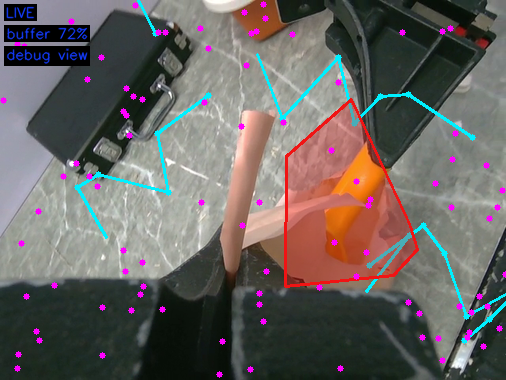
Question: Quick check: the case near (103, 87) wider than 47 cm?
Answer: No.

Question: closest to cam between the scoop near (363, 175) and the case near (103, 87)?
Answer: The scoop.

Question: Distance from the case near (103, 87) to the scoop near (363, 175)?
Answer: Approximately 49.0 cm.

